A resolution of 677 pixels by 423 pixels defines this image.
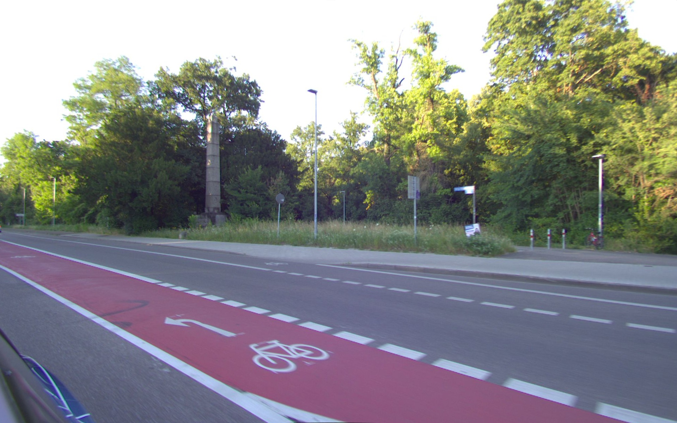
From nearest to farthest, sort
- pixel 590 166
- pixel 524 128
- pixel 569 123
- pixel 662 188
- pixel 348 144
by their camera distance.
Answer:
pixel 662 188
pixel 569 123
pixel 590 166
pixel 524 128
pixel 348 144

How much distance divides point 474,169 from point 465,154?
2931 millimetres

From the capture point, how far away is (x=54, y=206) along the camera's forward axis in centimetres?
5902

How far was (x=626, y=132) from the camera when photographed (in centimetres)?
1864

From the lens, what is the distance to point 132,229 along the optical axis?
109 feet

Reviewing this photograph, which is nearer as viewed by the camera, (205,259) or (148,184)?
(205,259)

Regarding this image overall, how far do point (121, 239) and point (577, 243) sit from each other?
3427 cm

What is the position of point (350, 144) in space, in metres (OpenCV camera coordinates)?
(3.00, -11.15, 61.10)

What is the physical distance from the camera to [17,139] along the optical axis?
64.9 m

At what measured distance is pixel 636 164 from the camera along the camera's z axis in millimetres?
16382

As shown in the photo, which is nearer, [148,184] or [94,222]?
[148,184]

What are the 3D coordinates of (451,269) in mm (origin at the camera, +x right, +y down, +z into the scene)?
(3562, 1728, 10565)

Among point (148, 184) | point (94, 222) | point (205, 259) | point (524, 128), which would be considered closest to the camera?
point (205, 259)

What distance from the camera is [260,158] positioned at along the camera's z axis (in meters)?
37.5

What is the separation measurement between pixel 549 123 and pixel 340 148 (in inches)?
1723

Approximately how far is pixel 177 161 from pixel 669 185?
3959cm

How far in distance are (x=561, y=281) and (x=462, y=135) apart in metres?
42.0

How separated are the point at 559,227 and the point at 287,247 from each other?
52.2ft

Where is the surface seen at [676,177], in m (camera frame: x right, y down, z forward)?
(17.51, -1.63, 17.94)

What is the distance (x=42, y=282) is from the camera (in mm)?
8303

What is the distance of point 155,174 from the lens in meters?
31.2

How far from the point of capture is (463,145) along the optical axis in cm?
4849
